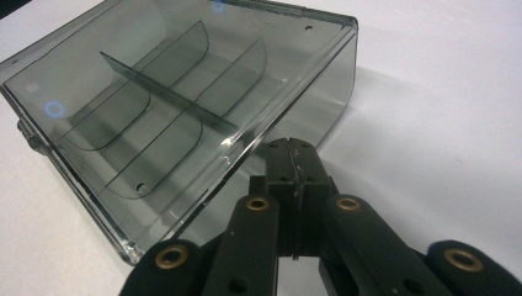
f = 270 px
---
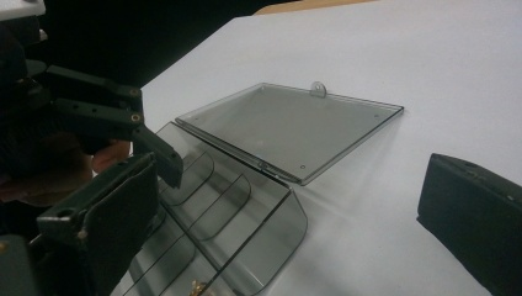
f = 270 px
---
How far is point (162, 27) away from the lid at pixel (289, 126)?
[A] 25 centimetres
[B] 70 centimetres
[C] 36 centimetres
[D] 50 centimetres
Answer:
[B] 70 centimetres
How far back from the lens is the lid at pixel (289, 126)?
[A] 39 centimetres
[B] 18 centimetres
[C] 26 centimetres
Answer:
[C] 26 centimetres
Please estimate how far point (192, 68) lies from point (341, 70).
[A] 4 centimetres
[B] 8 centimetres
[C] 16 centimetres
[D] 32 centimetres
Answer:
[D] 32 centimetres
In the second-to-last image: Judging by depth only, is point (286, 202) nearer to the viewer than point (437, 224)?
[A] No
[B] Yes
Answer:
[B] Yes
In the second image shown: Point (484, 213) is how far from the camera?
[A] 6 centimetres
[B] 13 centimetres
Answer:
[A] 6 centimetres
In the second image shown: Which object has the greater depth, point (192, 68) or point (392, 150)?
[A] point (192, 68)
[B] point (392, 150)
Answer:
[A] point (192, 68)
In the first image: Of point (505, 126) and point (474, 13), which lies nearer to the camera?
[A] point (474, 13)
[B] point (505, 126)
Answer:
[B] point (505, 126)
